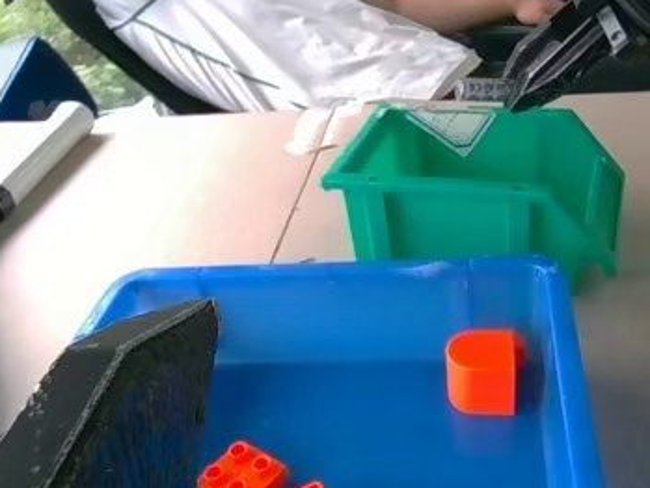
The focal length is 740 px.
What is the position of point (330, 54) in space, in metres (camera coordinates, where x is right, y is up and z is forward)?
(0.012, 0.264, 1.053)

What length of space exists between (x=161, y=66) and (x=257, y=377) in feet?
2.585

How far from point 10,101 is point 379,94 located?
46.5 centimetres

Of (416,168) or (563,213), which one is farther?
(416,168)

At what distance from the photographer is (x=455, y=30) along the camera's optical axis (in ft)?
3.917

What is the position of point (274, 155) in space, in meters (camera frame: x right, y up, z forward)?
(-0.040, 0.074, 0.641)

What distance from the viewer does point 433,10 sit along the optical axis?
1.179m

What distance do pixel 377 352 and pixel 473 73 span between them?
32.07 inches

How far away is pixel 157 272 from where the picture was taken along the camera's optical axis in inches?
15.41

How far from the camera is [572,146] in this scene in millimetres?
438

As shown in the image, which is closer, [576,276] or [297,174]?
[576,276]

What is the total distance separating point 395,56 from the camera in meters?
1.060

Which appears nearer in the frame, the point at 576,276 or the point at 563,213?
the point at 563,213

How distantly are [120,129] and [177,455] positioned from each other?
718 millimetres

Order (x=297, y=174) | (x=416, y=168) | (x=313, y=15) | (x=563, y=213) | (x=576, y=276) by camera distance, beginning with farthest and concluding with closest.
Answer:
(x=313, y=15) → (x=297, y=174) → (x=416, y=168) → (x=576, y=276) → (x=563, y=213)

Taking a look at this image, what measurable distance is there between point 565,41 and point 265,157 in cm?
30.7

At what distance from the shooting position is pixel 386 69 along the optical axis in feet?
3.464

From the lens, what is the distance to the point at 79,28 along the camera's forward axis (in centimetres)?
104.1

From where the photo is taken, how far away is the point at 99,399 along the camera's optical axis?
0.230ft

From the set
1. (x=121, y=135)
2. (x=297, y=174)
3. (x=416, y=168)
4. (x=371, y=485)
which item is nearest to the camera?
(x=371, y=485)

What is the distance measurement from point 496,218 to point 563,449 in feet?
0.508

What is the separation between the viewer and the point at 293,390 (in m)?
0.380

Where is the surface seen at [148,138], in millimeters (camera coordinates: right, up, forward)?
(-164, 99, 727)
